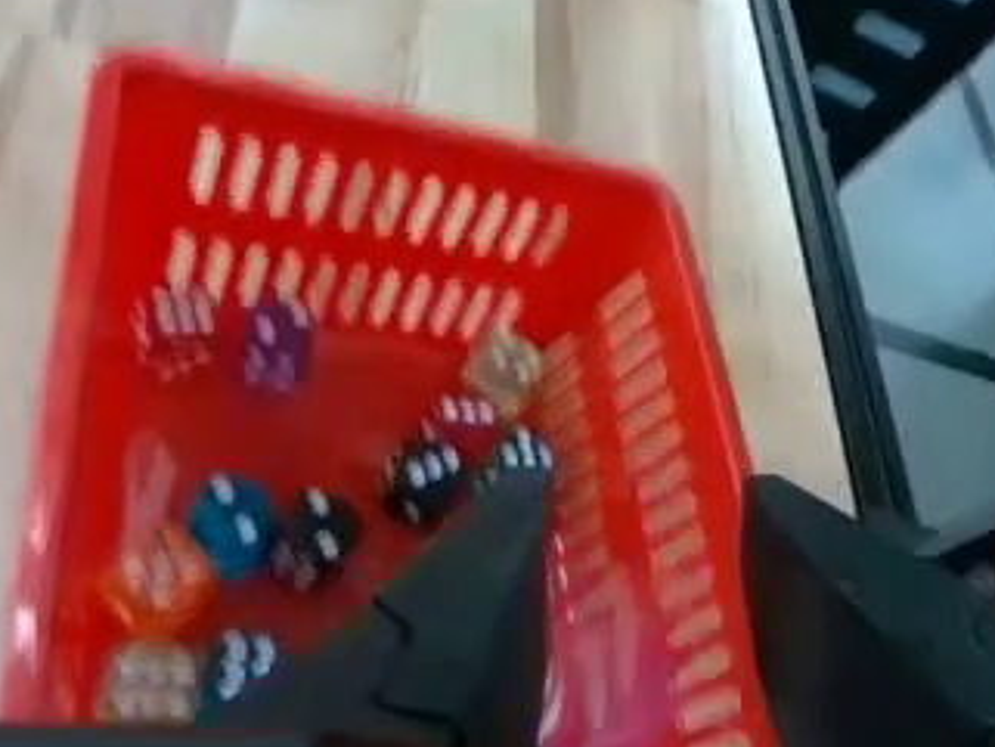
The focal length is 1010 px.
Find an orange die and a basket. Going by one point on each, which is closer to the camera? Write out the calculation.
Orange die: pixel (159, 587), depth ≈ 16.4 cm
Basket: pixel (435, 230), depth ≈ 20.6 cm
Compare the depths: 16.4 < 20.6
Answer: orange die
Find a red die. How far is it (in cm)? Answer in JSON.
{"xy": [463, 423], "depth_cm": 20.9}
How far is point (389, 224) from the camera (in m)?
0.202
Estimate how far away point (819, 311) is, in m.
0.313
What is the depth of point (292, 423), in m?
0.204
